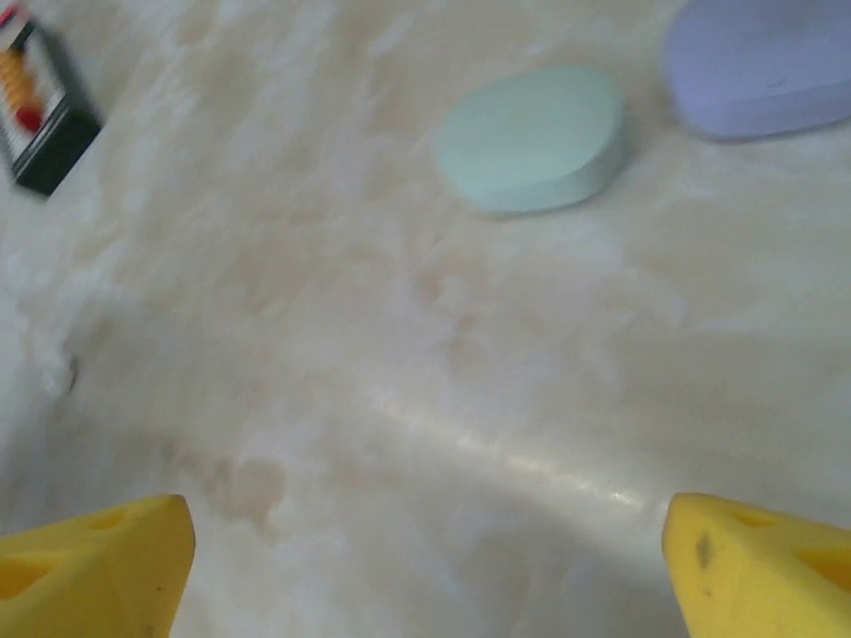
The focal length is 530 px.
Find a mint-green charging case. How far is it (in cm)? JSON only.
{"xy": [536, 142], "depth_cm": 15.7}
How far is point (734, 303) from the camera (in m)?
0.145
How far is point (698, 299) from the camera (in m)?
0.150
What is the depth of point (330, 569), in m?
0.183
